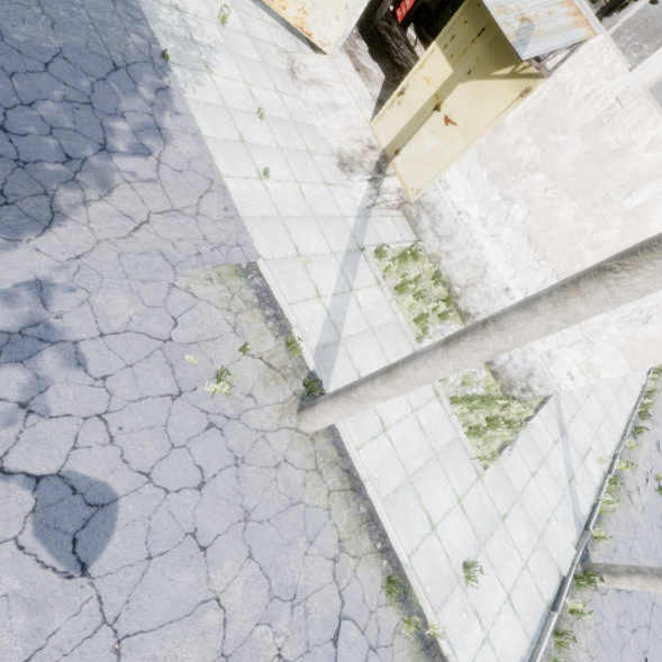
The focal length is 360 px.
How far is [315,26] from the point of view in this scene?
36.4 ft

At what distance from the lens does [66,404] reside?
428 centimetres

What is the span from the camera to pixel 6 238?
4663 mm

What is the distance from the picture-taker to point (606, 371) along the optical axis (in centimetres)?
829

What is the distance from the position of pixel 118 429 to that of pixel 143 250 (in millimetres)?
2839

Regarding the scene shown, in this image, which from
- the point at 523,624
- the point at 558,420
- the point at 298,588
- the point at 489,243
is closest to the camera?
the point at 298,588

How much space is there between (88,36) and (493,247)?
32.1 feet

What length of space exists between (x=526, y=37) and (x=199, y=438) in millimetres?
9127

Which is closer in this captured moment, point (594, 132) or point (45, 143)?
point (45, 143)

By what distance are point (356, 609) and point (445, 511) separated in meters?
2.68

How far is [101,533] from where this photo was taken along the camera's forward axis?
3.96 m

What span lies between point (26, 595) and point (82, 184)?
5408 millimetres

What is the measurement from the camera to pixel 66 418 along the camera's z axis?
4220 millimetres

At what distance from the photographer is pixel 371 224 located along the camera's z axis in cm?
985

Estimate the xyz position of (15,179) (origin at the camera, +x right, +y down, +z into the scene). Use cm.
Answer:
(-445, -213, 504)

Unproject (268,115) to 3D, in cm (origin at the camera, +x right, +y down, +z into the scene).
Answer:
(-159, -541, 919)

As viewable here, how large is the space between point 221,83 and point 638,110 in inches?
344

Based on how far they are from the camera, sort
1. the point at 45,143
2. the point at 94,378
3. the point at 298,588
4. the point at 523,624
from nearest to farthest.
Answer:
1. the point at 94,378
2. the point at 298,588
3. the point at 45,143
4. the point at 523,624

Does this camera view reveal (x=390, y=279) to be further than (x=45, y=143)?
Yes

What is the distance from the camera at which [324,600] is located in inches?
198

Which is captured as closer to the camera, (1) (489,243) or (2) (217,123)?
(2) (217,123)

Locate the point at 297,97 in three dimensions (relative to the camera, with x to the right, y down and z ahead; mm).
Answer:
(-962, -6590, 10367)

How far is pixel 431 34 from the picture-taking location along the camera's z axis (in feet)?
67.0
